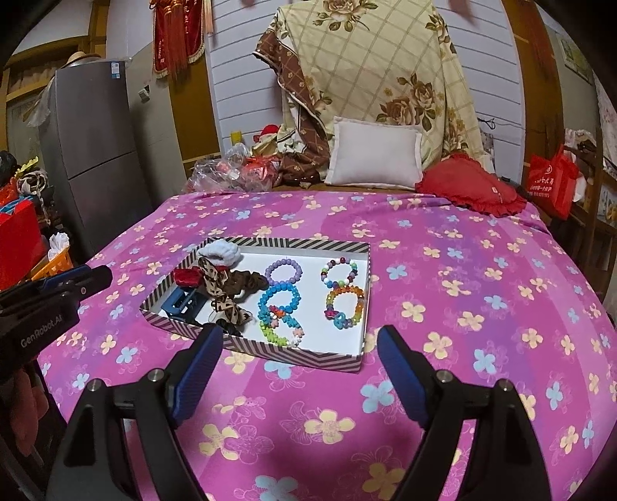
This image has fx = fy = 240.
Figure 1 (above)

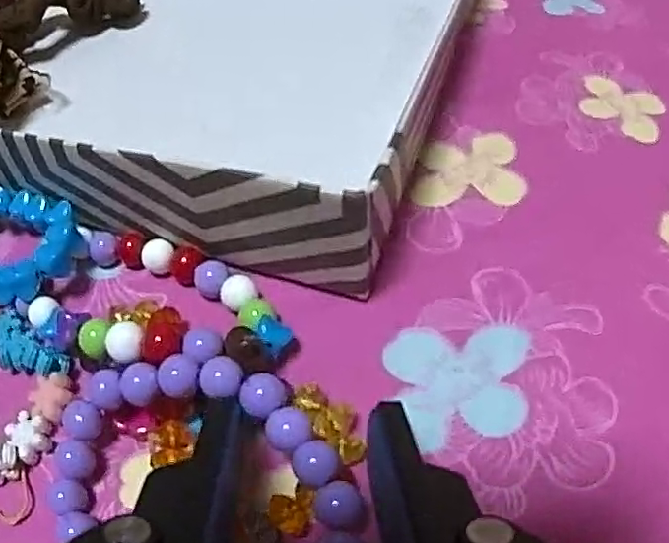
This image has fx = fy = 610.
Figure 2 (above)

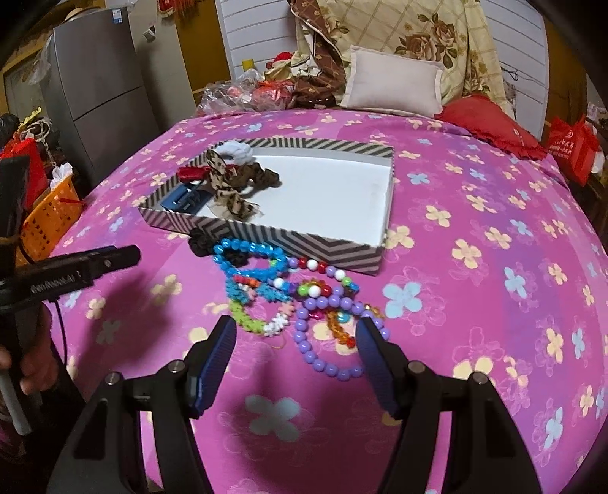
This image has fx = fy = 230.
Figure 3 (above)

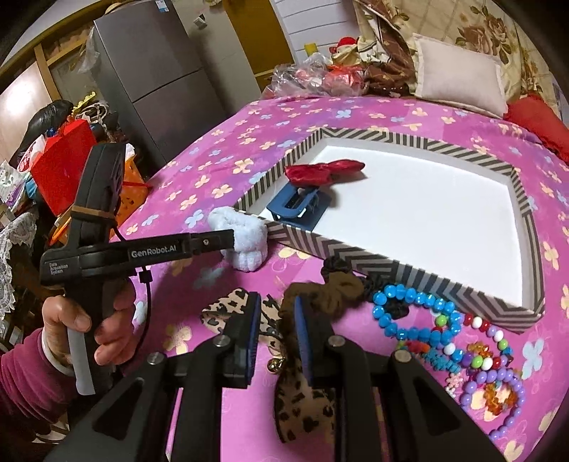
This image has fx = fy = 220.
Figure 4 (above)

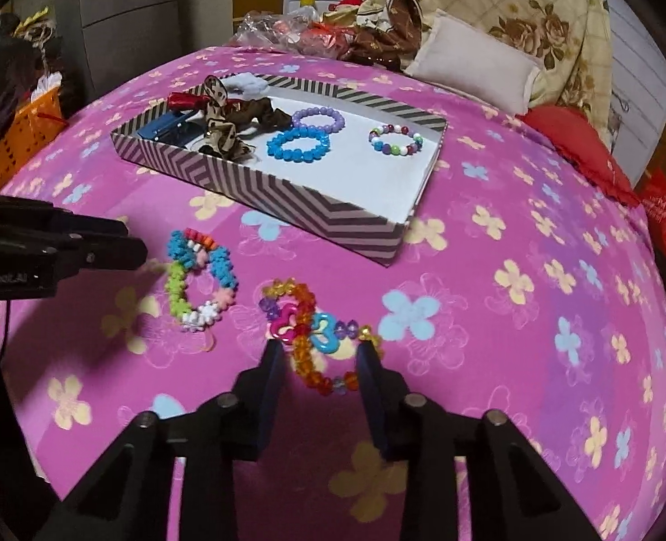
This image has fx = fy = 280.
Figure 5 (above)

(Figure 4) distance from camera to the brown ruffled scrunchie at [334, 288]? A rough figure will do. 145 mm
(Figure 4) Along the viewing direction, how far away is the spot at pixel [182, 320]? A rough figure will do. 210 mm
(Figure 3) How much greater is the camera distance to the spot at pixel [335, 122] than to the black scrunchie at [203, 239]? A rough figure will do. 275 mm
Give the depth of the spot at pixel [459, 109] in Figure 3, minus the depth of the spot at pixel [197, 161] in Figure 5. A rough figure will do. 336 mm
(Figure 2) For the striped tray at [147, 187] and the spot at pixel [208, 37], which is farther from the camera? the spot at pixel [208, 37]
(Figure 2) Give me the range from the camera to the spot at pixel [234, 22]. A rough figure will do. 254 mm
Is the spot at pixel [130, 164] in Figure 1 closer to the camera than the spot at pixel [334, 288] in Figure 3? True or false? false
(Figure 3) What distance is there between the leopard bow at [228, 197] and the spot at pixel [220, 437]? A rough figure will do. 250 mm
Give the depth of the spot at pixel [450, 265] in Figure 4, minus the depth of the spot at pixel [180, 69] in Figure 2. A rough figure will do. -82 mm
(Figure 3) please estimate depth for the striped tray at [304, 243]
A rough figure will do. 201 mm
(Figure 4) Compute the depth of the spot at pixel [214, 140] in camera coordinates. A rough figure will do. 623 mm
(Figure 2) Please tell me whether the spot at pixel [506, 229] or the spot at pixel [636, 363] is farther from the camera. the spot at pixel [506, 229]
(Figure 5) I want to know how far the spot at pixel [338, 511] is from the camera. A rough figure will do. 89 mm
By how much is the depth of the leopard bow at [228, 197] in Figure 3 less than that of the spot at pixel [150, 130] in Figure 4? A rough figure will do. 682 mm
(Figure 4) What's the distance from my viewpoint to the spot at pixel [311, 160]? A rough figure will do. 330 mm
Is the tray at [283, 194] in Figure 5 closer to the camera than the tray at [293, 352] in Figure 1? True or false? true
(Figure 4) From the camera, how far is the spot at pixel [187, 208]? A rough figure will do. 370 mm
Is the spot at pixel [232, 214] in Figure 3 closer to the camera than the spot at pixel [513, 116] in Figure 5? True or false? true
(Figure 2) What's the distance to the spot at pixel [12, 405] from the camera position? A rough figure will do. 139 mm
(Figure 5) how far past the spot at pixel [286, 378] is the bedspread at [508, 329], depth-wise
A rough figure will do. 30 mm
